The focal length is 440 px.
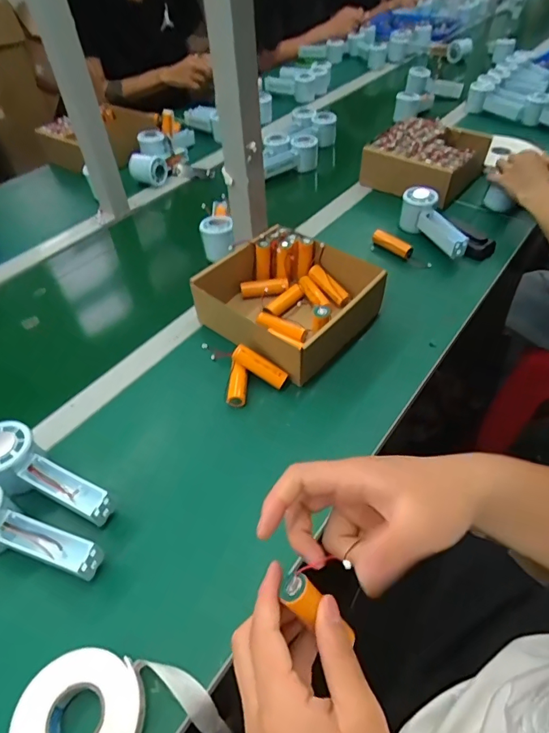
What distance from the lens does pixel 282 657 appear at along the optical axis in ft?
0.85

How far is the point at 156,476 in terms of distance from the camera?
1.654ft

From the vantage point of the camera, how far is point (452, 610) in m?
0.47

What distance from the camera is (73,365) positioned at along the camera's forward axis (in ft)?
3.66

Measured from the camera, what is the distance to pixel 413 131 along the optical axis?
86.9cm

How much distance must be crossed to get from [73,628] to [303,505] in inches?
11.47

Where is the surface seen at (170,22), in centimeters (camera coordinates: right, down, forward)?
(-30.9, -102.3, 130.9)

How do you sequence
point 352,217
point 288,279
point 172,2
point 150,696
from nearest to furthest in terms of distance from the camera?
point 150,696
point 288,279
point 352,217
point 172,2

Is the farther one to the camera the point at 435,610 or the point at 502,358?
the point at 502,358

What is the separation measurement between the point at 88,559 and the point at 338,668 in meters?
0.24

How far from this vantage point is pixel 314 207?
1.01 metres

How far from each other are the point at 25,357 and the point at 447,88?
137.1 centimetres

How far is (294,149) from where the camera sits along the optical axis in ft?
3.12

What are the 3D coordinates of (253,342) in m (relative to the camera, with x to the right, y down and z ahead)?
(-0.026, -0.030, 0.552)

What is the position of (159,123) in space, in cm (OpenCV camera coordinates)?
(-27.5, -58.0, 105.0)

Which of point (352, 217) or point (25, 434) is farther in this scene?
point (352, 217)

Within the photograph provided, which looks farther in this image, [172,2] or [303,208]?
[172,2]

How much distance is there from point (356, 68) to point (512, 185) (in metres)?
1.05

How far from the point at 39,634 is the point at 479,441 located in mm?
914

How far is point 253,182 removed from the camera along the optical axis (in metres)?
0.59

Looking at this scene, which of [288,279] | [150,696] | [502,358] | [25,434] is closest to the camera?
[150,696]

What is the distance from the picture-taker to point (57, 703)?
33.8 cm

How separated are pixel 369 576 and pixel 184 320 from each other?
1.524 feet
